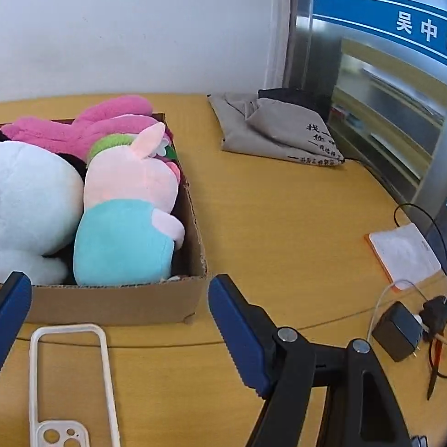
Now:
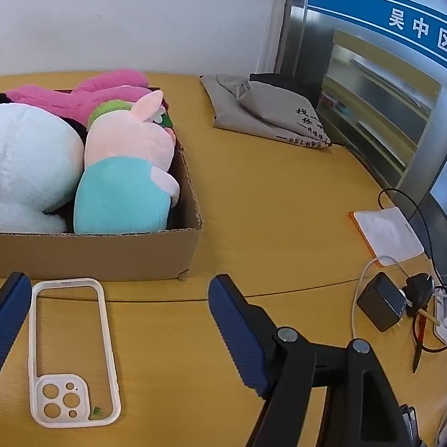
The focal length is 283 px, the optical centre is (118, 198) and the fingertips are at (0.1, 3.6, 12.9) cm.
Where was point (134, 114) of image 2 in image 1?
[134, 150]
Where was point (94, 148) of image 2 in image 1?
[93, 189]
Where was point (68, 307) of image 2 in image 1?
[69, 353]
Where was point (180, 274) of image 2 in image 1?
[186, 318]
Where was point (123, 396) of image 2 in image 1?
[123, 442]
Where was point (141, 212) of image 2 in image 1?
[143, 258]
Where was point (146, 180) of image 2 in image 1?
[147, 224]
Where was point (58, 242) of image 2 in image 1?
[57, 292]
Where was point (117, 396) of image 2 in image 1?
[117, 442]
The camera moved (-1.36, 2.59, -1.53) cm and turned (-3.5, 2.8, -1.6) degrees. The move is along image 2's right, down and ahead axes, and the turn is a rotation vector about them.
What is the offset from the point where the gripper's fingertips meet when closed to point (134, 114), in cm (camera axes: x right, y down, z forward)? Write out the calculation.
Match in image 1: (134, 150)
Lens distortion: too large to triangulate
Depth ≈ 30.6 cm
Right of the camera ≈ 1.8 cm
Down from the camera ≈ -9.4 cm
Offset = (right, down, depth) - fingertips = (1.8, -9.4, 30.6) - (0.1, 3.6, 12.9) = (1.7, -13.0, 17.7) cm
Between the fingers? no
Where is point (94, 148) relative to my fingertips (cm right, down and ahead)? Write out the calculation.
Match in image 1: (93, 189)
Lens distortion: small
Corrected for the turn = (93, 189) rotated by (3.5, -2.8, 1.6) degrees = (79, 171)
Shift in y = 171 - 148 = 23 px
Pixels from centre = 171 - 198 = -27 px
Depth = (focal length × move down - pixels from centre × move ahead) / shift = (283 × 2.59 - (-27) × (-1.53)) / 23 = (732.97 - 41.31) / 23 = 691.66 / 23 = 30.1 cm
Right of the camera = (x - centre x) × depth / focal length = (94 - 118) × 30.1 / 283 = -2.6 cm
Down from the camera = (y - centre y) × depth / focal length = (148 - 198) × 30.1 / 283 = -5.3 cm
Offset = (right, down, depth) - fingertips = (-2.6, -5.3, 30.1) - (0.1, 3.6, 12.9) = (-2.7, -8.9, 17.2) cm
Between the fingers? no
